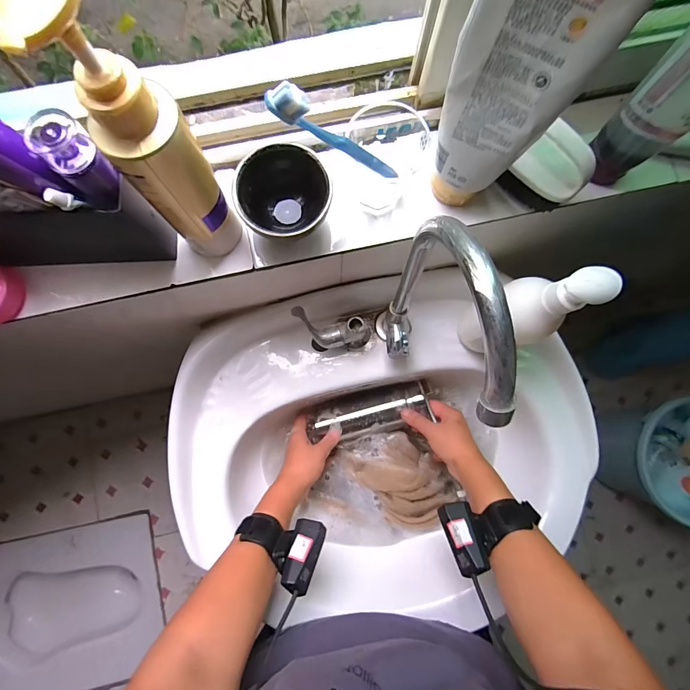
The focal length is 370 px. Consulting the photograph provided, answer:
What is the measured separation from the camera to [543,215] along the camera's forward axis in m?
1.523

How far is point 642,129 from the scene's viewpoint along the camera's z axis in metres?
0.333

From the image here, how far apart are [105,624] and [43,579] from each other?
227 millimetres

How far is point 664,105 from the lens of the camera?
1.006 ft

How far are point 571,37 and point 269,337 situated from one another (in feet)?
1.333

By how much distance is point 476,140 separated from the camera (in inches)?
12.02

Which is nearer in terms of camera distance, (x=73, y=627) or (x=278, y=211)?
(x=278, y=211)

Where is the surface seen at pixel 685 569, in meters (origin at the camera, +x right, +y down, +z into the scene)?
(1.117, 0.736, 1.226)

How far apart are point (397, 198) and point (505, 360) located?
0.229m

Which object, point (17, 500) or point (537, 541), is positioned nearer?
point (537, 541)

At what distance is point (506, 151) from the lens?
1.001 feet

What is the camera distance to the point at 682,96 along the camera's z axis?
298 mm

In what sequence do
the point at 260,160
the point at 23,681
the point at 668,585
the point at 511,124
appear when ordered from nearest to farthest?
the point at 511,124 → the point at 260,160 → the point at 23,681 → the point at 668,585

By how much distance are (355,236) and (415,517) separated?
40.7 centimetres

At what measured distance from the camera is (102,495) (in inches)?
39.79

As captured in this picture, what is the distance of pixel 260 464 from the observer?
0.553 m

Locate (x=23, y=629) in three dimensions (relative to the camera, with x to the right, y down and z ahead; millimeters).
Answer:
(-896, 792, 991)

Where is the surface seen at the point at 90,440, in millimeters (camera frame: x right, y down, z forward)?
(-726, 273, 1034)

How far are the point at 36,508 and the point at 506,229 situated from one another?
191.9 cm

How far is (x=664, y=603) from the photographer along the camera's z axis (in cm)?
120.1

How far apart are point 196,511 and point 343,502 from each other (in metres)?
0.210

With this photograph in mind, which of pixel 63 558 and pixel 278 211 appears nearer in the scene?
pixel 278 211

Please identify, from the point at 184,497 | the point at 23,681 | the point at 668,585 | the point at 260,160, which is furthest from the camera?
the point at 668,585
